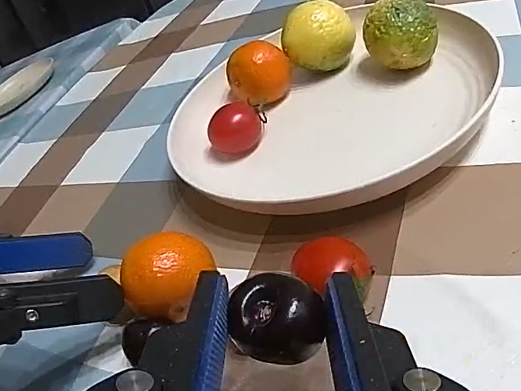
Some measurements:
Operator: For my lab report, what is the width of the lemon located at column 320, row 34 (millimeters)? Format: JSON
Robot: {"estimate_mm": 47}
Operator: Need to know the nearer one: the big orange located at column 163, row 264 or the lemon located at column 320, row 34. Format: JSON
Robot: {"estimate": "big orange"}
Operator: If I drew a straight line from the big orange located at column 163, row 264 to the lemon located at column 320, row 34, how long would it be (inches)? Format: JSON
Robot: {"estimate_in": 7.2}
